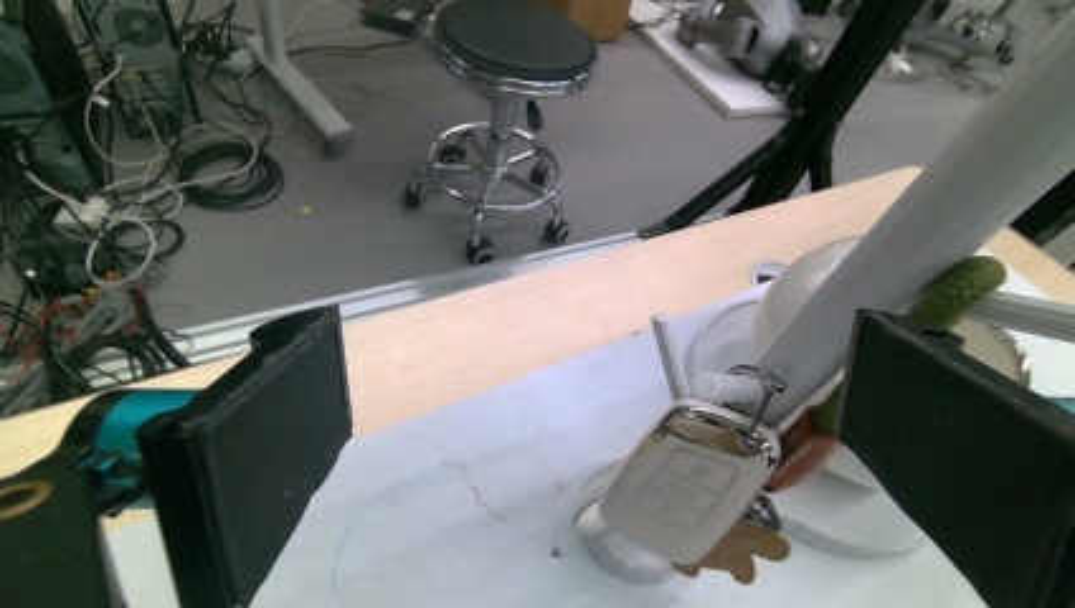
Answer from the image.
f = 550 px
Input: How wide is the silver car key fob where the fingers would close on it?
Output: It's about 3.9 cm across.
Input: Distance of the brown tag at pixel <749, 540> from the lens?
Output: It's roughly 21.7 cm from the lens.
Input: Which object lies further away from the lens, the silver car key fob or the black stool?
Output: The black stool lies farther out.
